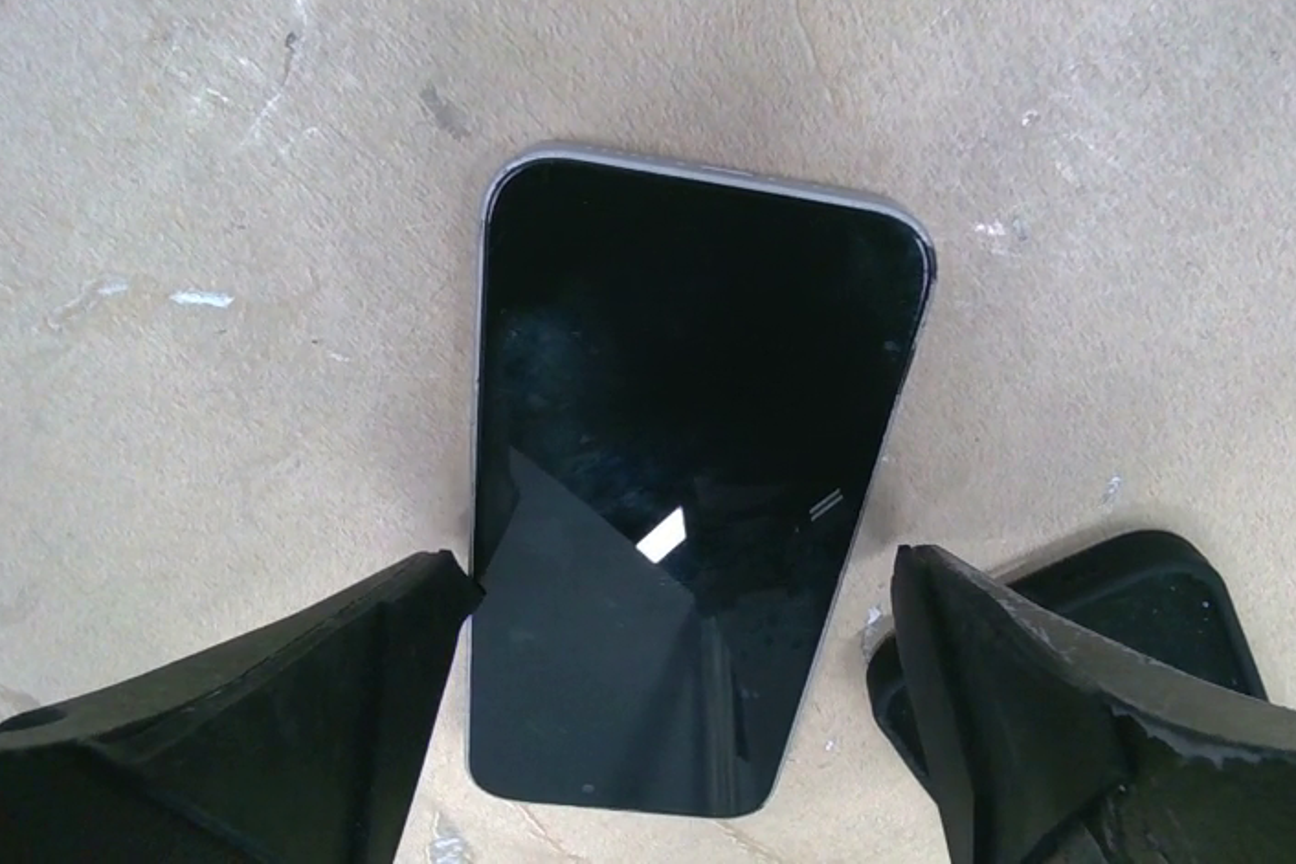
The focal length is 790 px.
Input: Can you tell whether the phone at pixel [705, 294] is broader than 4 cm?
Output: yes
